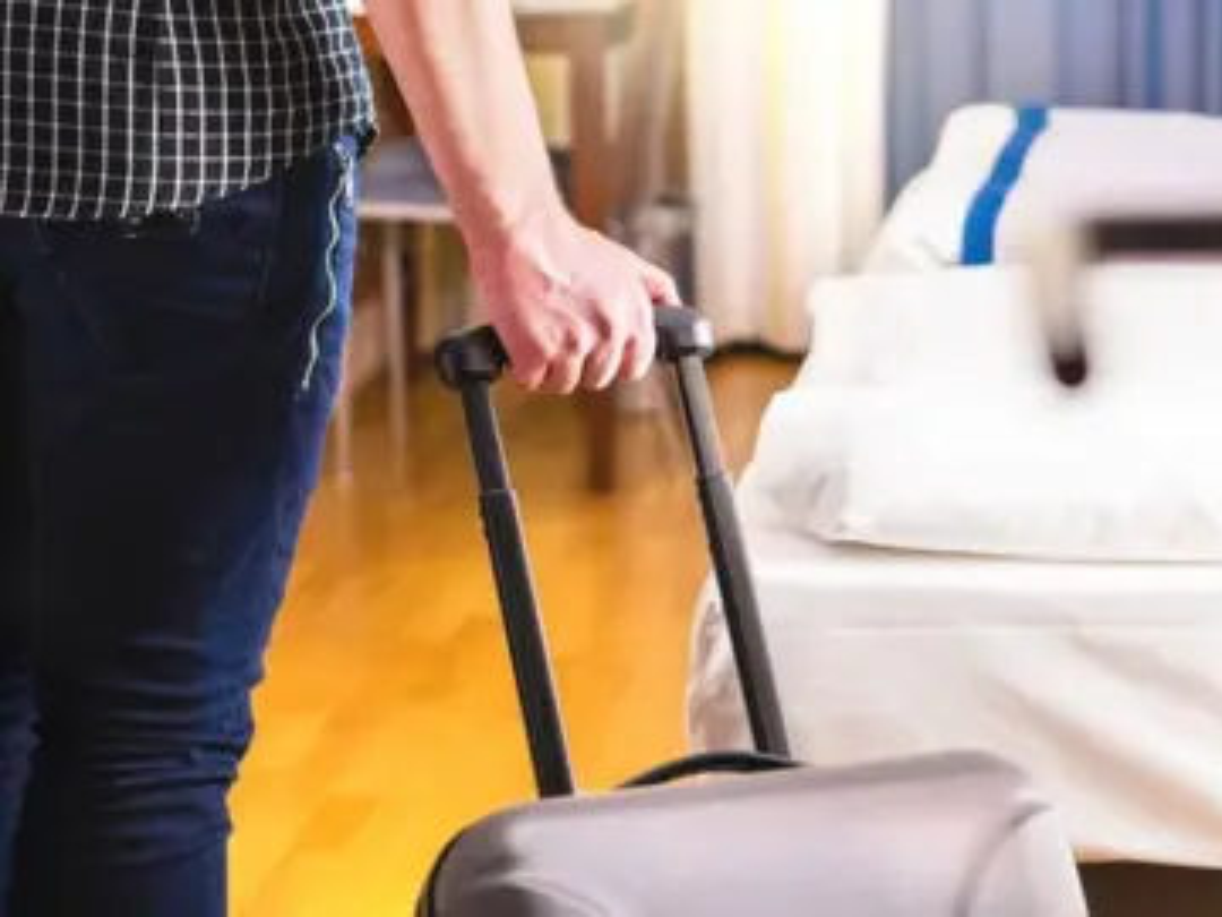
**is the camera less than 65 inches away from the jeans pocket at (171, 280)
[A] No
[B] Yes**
A

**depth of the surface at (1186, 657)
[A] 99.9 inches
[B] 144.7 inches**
B

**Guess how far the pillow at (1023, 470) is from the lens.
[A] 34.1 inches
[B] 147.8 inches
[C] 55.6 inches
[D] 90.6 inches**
B

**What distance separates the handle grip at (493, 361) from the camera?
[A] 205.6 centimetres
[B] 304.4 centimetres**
B

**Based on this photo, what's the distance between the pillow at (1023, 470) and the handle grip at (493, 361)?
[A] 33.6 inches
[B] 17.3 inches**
A

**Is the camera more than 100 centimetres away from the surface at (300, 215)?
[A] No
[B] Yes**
B

